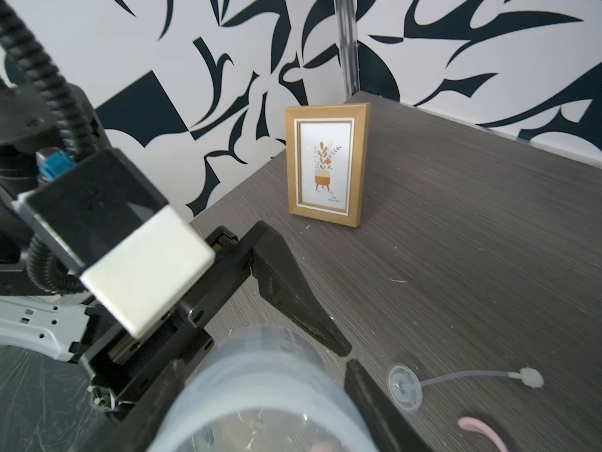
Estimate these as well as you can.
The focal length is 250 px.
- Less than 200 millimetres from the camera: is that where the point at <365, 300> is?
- no
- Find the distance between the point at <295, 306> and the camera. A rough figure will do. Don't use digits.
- one hundred forty-five millimetres
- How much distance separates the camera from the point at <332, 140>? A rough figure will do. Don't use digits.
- four hundred thirty-seven millimetres
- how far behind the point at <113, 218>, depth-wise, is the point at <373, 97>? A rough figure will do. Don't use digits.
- six hundred sixty-three millimetres
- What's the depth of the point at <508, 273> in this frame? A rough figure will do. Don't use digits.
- three hundred eighty-seven millimetres
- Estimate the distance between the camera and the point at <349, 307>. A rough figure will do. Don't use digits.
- four hundred ten millimetres
